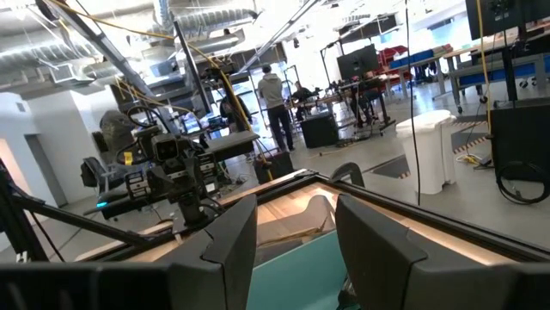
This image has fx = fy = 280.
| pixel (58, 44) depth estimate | 140.5 in |
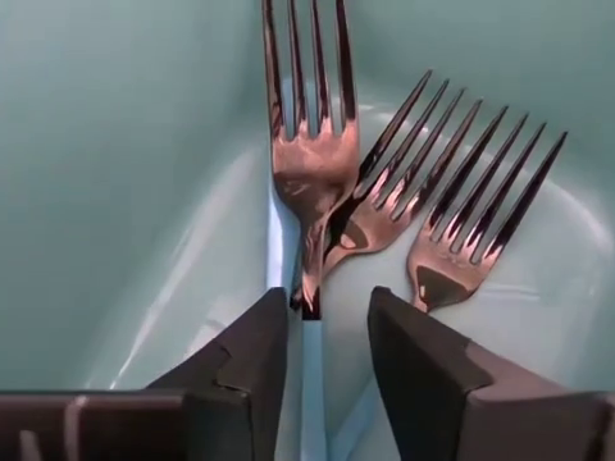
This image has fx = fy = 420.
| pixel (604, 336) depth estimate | 4.0 in |
